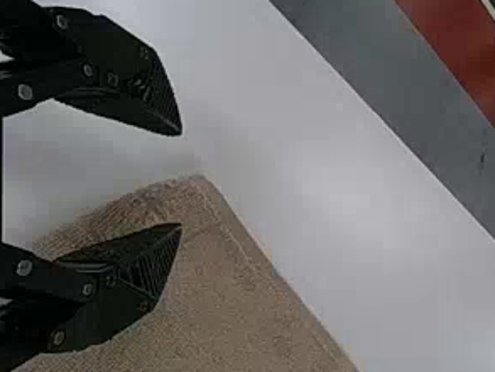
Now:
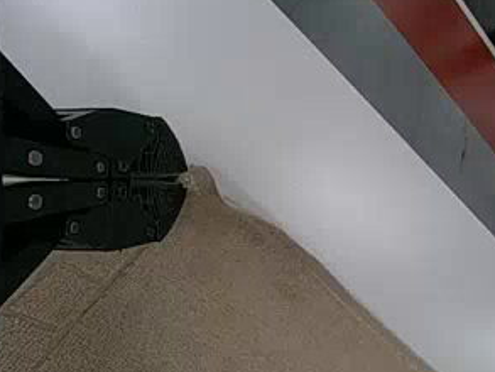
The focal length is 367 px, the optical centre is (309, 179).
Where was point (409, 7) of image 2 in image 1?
[429, 6]
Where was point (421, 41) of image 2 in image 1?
[441, 40]
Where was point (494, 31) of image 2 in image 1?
out of view
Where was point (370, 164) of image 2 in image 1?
[358, 164]
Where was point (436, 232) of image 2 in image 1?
[431, 239]
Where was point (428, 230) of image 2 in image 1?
[421, 237]
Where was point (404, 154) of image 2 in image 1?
[398, 154]
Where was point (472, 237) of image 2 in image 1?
[473, 245]
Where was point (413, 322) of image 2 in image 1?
[398, 335]
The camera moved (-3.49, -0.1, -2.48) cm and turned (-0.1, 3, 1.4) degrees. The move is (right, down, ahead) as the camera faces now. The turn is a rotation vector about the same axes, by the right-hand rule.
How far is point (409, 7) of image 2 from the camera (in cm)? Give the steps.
In image 1: (429, 6)
Lens distortion: small
Corrected for the turn = (429, 6) rotated by (0.1, -3, -1.4) degrees = (404, 5)
Disparity in x = 404 - 409 = -5 px, too small to triangulate
Depth ≈ 214.9 cm
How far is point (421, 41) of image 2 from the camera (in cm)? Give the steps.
In image 1: (441, 40)
Lens distortion: small
Corrected for the turn = (441, 40) rotated by (0.1, -3, -1.4) degrees = (416, 39)
Disparity in x = 416 - 421 = -5 px, too small to triangulate
Depth ≈ 214.0 cm
